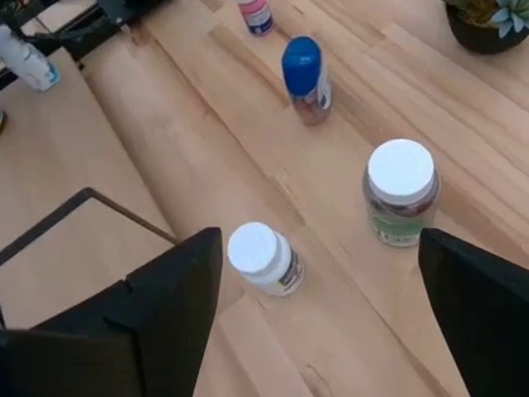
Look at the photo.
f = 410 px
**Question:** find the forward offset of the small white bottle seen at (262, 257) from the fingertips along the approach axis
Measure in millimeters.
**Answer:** 195mm

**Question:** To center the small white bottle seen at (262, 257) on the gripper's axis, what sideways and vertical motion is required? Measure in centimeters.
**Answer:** Left: 3.0cm / down: 12.5cm

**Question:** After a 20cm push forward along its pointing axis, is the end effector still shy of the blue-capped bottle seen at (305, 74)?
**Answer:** Yep

